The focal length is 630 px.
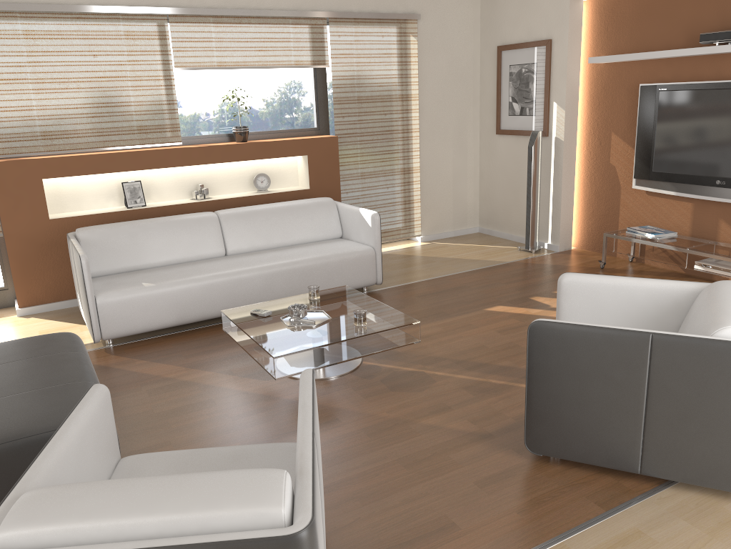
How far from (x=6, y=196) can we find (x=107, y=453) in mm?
3467

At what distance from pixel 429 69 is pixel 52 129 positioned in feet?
11.8

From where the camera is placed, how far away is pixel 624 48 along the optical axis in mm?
5512

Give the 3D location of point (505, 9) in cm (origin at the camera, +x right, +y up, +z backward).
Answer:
(140, 264, -632)

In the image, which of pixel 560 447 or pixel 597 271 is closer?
pixel 560 447

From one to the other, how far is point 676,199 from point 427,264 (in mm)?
2199

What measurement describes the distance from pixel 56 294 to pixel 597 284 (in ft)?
13.6

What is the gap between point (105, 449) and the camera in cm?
209

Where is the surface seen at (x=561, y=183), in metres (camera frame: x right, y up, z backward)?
(1.88, 0.87, -6.07)

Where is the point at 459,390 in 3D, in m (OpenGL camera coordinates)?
(0.51, -0.63, -3.44)

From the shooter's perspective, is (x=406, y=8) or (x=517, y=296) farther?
(x=406, y=8)

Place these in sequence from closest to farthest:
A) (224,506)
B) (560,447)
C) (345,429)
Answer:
(224,506)
(560,447)
(345,429)

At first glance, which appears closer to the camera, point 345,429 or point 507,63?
point 345,429

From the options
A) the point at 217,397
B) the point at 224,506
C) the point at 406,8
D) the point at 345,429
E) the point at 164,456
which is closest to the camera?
the point at 224,506

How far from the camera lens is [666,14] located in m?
5.12

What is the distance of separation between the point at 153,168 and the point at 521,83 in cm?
361

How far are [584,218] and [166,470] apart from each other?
202 inches

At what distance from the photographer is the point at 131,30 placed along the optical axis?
503 centimetres

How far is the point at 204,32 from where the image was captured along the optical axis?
17.4 feet

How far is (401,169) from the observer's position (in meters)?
6.56

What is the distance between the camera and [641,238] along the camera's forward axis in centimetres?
519

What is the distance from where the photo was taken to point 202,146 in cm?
543

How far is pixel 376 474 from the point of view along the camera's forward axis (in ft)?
8.90
